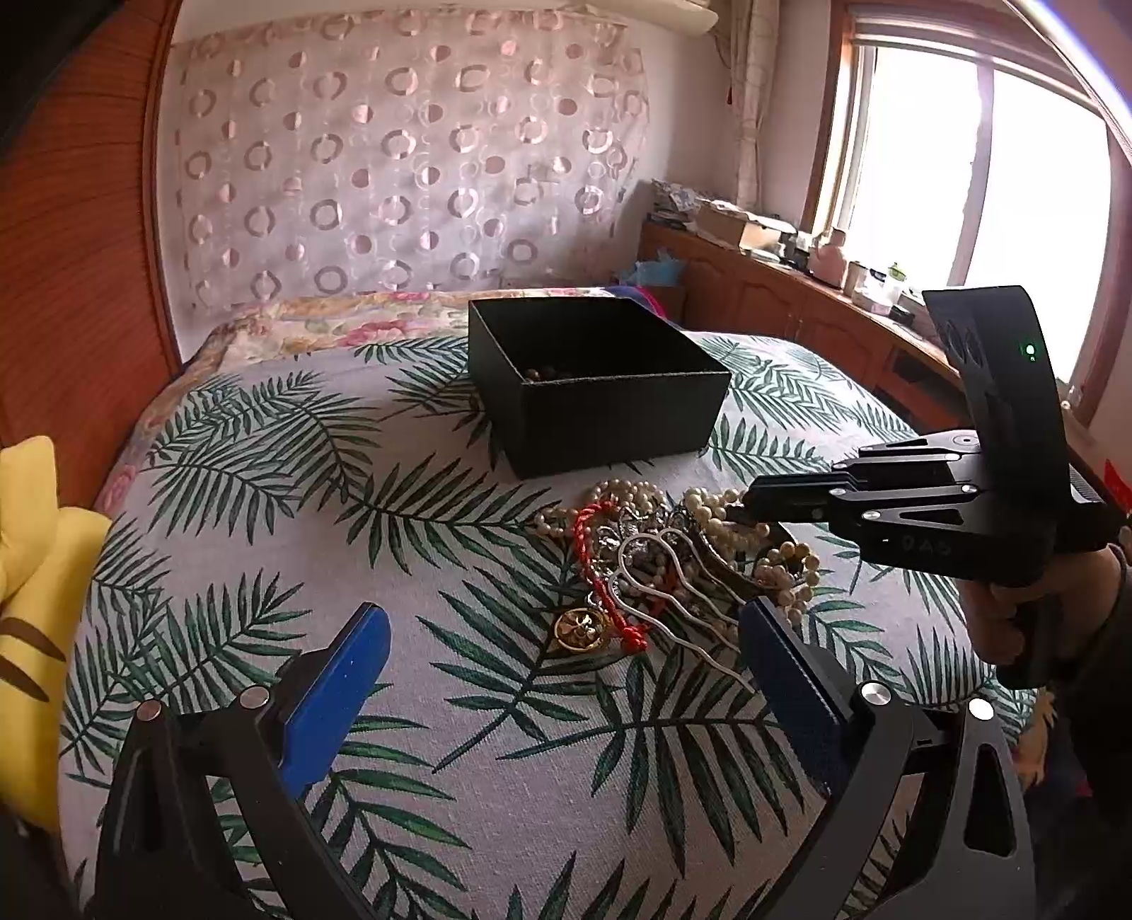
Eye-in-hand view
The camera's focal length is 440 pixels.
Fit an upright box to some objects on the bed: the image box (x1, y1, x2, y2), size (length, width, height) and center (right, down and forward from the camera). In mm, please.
red braided bracelet: [573, 500, 647, 655]; [72, 23, 19]; [15, 46, 173] mm

